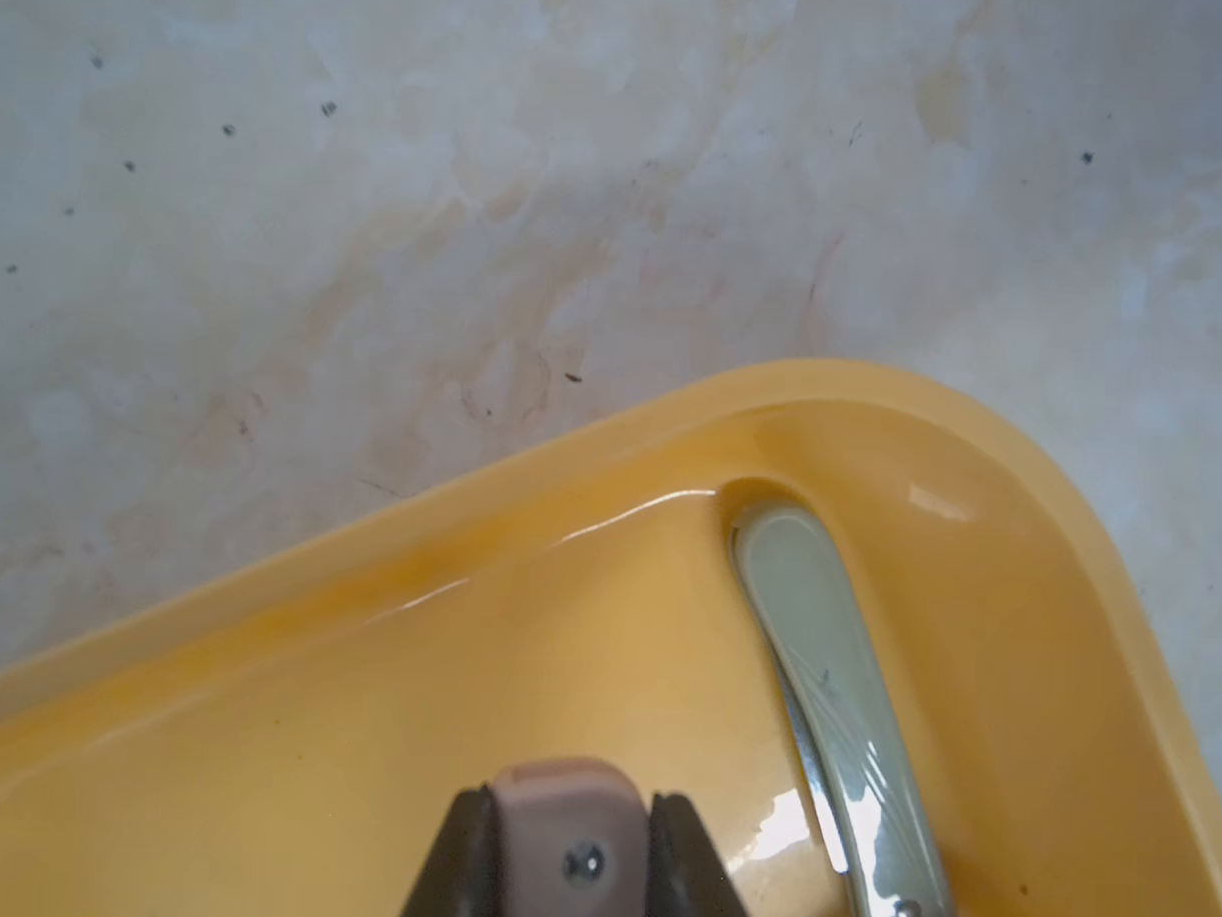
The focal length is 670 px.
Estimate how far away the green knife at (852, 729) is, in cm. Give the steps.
Actual size ≈ 2.0 cm
Edge pixels: (799, 747), (894, 716)
Apparent size = √((894 − 799)² + (747 − 716)²) = 100 px
Depth = focal length × actual size ÷ apparent size = 670 × 2.0 ÷ 100 = 13.4 cm
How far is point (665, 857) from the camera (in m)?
0.08
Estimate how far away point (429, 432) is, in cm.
14.3
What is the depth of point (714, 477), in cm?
14.3
